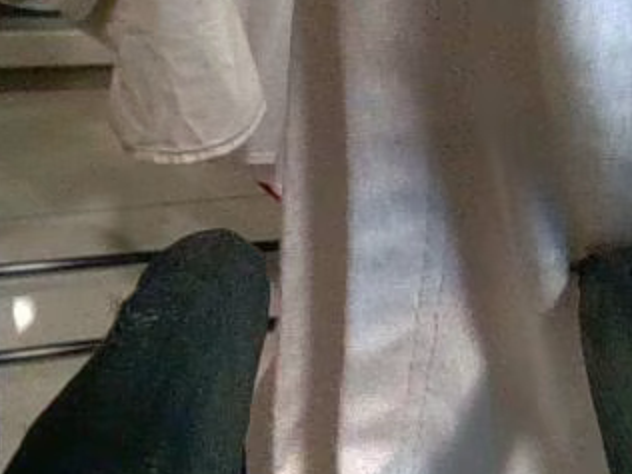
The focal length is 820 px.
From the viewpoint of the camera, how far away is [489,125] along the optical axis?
0.10 metres

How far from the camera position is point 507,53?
9.0 centimetres

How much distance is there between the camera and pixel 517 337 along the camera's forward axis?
0.11 meters

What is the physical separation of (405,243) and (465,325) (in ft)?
0.05

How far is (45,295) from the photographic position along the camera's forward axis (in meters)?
0.98

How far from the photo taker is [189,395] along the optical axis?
0.07 m

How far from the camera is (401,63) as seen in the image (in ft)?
0.31

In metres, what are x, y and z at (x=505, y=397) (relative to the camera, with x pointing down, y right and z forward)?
(0.022, 0.026, 0.112)

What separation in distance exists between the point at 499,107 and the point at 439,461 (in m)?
0.05

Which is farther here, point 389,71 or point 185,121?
point 185,121

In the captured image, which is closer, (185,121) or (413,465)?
(413,465)

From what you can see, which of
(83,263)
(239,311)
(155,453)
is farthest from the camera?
(83,263)

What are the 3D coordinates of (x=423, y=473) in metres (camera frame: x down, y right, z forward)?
(0.034, 0.015, 0.117)

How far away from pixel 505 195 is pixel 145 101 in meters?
0.58

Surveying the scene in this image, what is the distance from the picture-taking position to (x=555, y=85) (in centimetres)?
9.0

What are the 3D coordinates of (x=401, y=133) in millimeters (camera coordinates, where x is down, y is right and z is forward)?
(-12, 10, 98)

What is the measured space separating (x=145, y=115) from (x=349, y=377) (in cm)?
57.7

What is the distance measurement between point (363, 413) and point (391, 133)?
0.04m

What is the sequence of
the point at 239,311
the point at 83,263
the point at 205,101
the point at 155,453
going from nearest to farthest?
1. the point at 155,453
2. the point at 239,311
3. the point at 205,101
4. the point at 83,263

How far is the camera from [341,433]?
0.11 m

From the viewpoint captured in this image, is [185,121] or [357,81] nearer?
[357,81]

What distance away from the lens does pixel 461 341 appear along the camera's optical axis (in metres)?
0.11

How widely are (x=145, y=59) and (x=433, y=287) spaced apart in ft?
1.81
